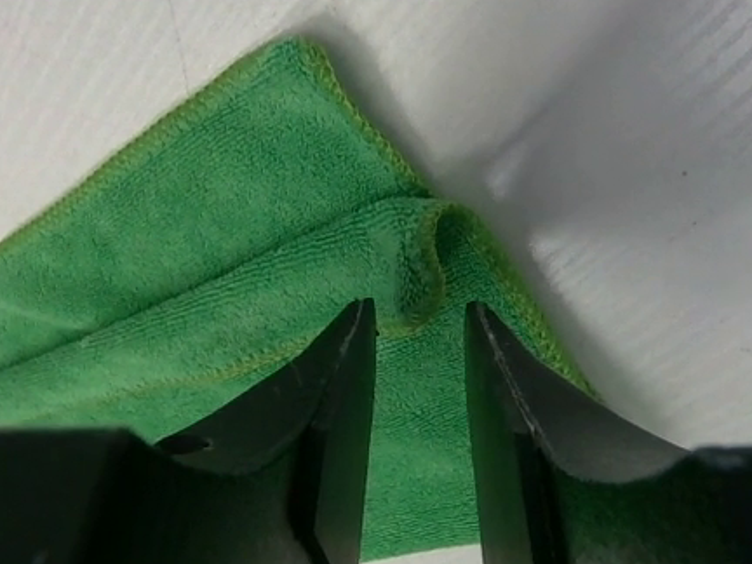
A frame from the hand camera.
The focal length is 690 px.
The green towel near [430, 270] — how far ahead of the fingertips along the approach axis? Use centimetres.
approx. 1.3 centimeters

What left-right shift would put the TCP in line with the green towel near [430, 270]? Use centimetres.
0.3 centimeters right

